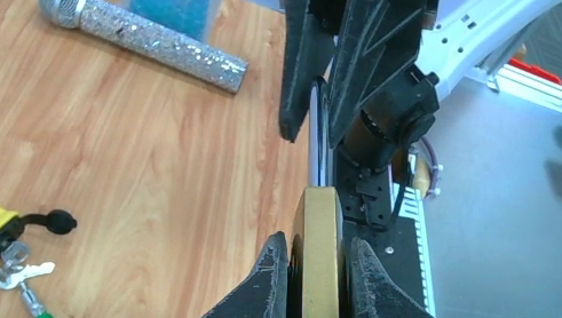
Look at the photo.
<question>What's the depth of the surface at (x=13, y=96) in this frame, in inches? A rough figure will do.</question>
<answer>~20 inches</answer>
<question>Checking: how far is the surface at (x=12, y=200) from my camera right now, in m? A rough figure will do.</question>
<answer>~0.44 meters</answer>
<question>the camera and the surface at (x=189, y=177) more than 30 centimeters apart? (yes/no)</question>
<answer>Yes</answer>
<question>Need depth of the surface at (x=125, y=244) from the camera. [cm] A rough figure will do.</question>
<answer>~45 centimeters</answer>
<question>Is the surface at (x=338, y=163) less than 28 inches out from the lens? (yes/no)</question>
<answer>Yes</answer>
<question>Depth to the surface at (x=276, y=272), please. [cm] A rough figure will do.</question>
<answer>~11 centimeters</answer>
